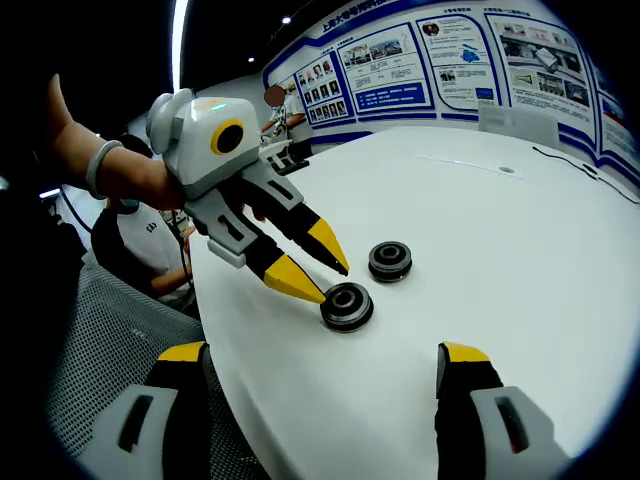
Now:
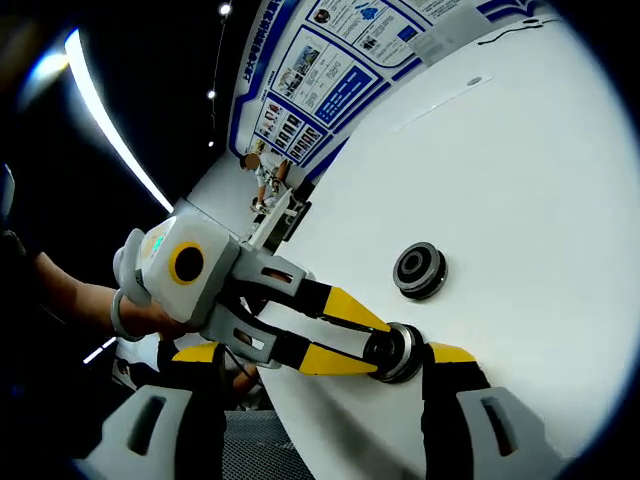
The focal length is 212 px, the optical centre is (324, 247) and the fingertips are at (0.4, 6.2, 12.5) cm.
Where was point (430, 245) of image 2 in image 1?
[408, 249]
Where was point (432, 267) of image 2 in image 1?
[403, 263]
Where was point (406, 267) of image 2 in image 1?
[384, 252]
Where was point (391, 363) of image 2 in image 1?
[340, 311]
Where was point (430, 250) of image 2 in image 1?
[406, 253]
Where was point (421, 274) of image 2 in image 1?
[391, 263]
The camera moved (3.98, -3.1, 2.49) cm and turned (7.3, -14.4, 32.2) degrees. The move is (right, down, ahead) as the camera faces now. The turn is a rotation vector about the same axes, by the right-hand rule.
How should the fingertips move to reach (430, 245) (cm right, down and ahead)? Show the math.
Same point in image 1: (408, 249)
Lens distortion: too large to triangulate
Estimated depth: about 14.3 cm
Right of the camera: about 7.9 cm
Down from the camera: about -0.1 cm
Offset = (right, down, depth) - fingertips = (7.9, -0.1, 14.3) - (0.4, 6.2, 12.5) = (7.5, -6.3, 1.8) cm
Would closing now pinch that exact spot? no
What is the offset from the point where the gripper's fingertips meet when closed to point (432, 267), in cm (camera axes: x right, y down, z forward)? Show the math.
Same point in image 1: (403, 263)
Lens distortion: too large to triangulate
Estimated depth: about 13.1 cm
Right of the camera: about 7.4 cm
Down from the camera: about 1.4 cm
Offset = (right, down, depth) - fingertips = (7.4, 1.4, 13.1) - (0.4, 6.2, 12.5) = (7.0, -4.8, 0.6) cm
Would closing now pinch that exact spot? no
